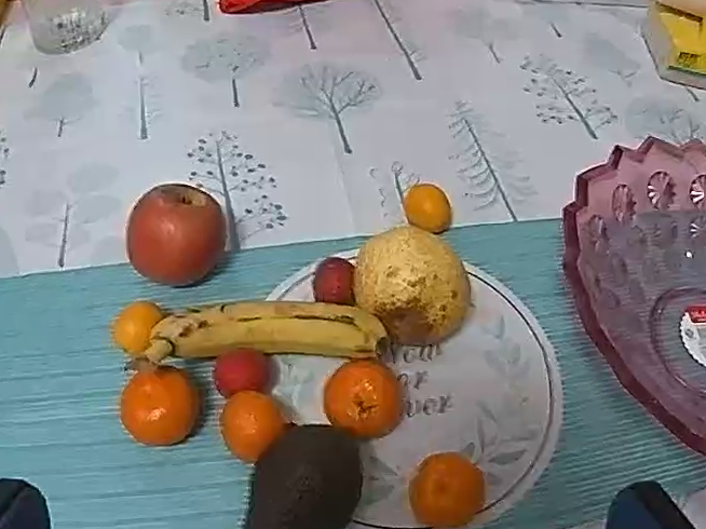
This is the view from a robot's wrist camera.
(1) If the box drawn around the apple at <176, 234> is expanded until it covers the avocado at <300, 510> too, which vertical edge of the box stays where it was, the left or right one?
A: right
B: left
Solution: B
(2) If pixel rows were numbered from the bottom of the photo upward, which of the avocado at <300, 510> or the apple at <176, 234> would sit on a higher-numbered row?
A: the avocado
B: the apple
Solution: B
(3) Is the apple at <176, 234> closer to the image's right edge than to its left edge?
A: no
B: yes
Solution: A
